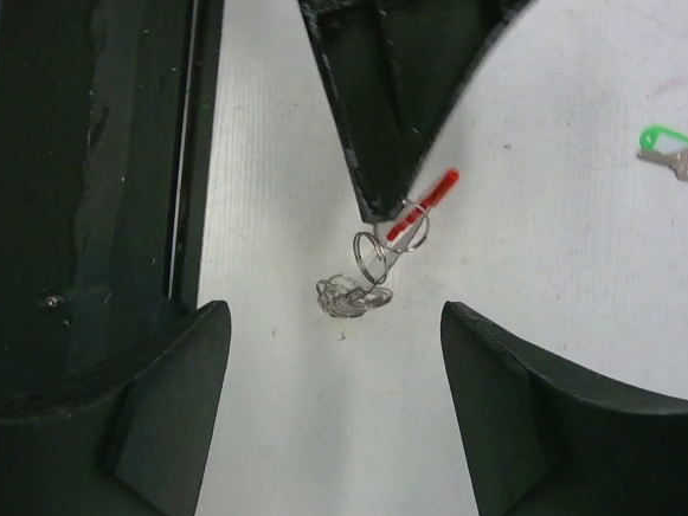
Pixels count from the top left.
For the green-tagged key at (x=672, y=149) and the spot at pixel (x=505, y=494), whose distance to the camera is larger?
The green-tagged key at (x=672, y=149)
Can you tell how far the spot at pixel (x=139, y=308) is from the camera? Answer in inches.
13 inches
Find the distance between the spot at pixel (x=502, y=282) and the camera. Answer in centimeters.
35 centimeters
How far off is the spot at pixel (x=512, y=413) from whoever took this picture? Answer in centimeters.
9 centimeters
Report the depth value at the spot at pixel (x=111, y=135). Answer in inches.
13 inches
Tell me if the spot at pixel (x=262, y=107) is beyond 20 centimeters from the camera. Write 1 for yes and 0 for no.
1
